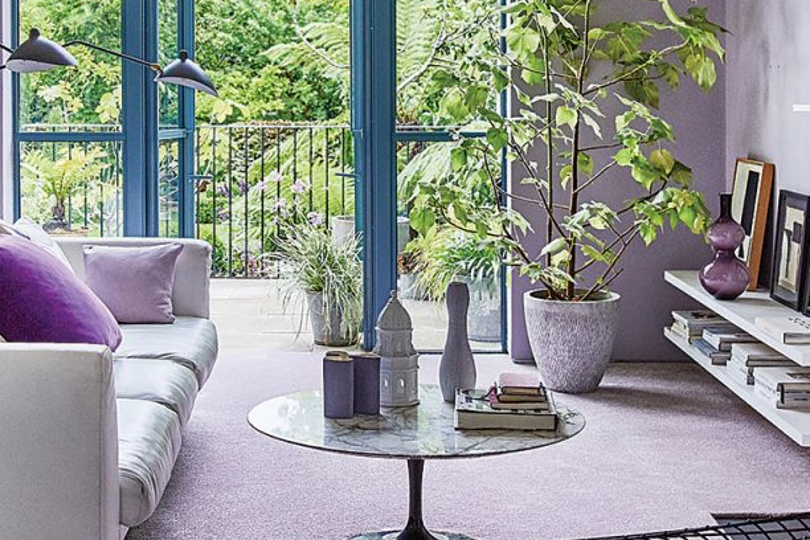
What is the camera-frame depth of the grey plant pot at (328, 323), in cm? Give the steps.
Edges: (322, 293), (322, 346)
True size across the line of sight: about 25.6 cm
Size in pixels = 346 - 293 = 53 px
Focal length: about 1410 px
Distance = focal length * true size / size in pixels = 1410 * 25.6 / 53 = 681.1 cm
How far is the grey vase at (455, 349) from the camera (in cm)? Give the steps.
Edges: (452, 280), (452, 404)
True size across the line of sight: about 32.2 cm
Size in pixels = 404 - 280 = 124 px
Distance = focal length * true size / size in pixels = 1410 * 32.2 / 124 = 366.1 cm
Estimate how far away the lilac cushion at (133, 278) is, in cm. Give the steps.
Edges: (83, 251), (182, 251)
True size across the line of sight: about 35.0 cm
Size in pixels = 182 - 83 = 99 px
Distance = focal length * true size / size in pixels = 1410 * 35.0 / 99 = 498.5 cm
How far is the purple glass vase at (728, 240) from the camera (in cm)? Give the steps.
Edges: (730, 195), (712, 296)
True size across the line of sight: about 38.4 cm
Size in pixels = sqrt((730 - 712)^2 + (296 - 195)^2) = 103 px
Distance = focal length * true size / size in pixels = 1410 * 38.4 / 103 = 525.7 cm
